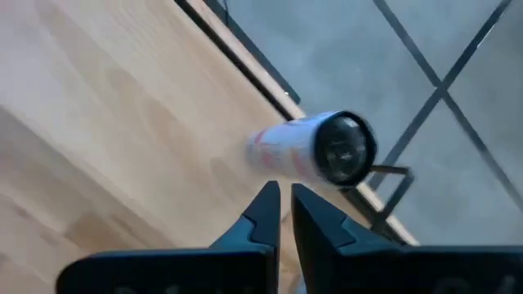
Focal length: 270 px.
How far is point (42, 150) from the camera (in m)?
0.287
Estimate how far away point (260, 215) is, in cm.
7.3
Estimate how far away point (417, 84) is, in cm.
165.2
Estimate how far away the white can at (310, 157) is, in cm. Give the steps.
True span ≈ 5.3 cm
Opposite edges: (307, 180), (316, 115)
Span in the image = √((316 − 307)² + (180 − 115)²) = 66 px
Depth = focal length × true span / span in the image = 270 × 5.3 / 66 = 21.7 cm
